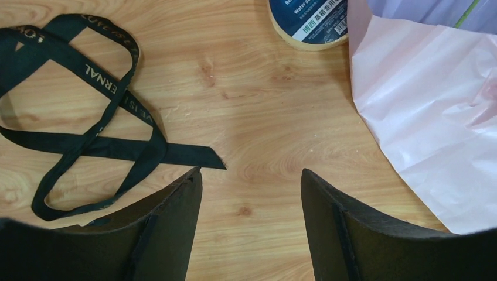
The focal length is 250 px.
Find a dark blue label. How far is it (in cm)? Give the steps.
Location: (311, 20)
Edge pixels: (276, 21), (346, 21)
Span in pixels = 346 - 276 = 70 px
Physical span ~ 6.8 cm
Depth = focal length * physical span / span in pixels = 250 * 6.8 / 70 = 24.3 cm
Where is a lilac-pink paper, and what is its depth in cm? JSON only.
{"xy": [423, 62], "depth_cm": 26.9}
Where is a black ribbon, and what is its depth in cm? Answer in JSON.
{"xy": [46, 41], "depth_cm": 27.1}
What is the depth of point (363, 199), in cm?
31.0
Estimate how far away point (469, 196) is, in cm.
30.3
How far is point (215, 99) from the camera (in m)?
0.293
